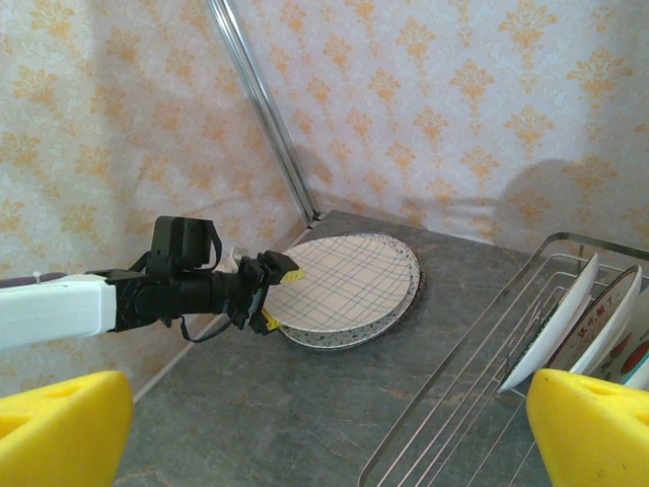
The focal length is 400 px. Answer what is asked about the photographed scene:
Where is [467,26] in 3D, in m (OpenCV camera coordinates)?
(0.170, -0.260, 0.479)

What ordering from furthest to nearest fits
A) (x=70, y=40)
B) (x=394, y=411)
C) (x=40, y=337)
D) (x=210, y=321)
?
(x=210, y=321) > (x=70, y=40) > (x=394, y=411) > (x=40, y=337)

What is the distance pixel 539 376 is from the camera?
0.293 feet

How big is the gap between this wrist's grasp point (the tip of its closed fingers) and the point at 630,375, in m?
0.302

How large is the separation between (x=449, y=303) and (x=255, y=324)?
0.297 metres

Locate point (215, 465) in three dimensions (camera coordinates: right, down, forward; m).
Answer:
(-0.154, 0.306, 0.534)

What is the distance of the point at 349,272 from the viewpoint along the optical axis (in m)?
0.699

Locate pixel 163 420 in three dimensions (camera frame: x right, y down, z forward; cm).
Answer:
(-26.0, 28.4, 62.0)

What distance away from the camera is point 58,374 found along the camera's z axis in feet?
2.118

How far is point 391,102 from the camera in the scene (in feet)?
2.049

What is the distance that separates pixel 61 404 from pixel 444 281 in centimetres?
62.4

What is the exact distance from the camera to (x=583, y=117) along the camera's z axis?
0.461 metres

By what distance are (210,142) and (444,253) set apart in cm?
48.1

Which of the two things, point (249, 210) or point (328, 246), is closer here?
point (328, 246)

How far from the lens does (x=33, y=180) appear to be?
0.568 meters

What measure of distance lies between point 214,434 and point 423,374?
31.2cm

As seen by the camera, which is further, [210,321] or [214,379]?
[210,321]

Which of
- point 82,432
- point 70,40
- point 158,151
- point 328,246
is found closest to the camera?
point 82,432

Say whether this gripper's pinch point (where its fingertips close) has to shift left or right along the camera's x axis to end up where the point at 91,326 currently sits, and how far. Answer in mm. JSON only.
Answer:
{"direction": "left", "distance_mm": 229}

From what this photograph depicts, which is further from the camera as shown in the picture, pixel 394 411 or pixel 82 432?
pixel 394 411

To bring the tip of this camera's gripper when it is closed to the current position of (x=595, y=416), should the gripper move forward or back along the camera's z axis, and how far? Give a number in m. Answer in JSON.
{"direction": "back", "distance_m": 0.021}

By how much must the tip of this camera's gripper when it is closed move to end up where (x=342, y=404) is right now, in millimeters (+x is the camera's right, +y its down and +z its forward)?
(18, 189, 448)

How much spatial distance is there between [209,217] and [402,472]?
1.836ft

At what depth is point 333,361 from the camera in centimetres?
60.0

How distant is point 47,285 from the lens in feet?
1.167

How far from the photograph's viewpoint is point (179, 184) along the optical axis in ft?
2.393

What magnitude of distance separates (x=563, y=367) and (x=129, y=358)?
700 millimetres
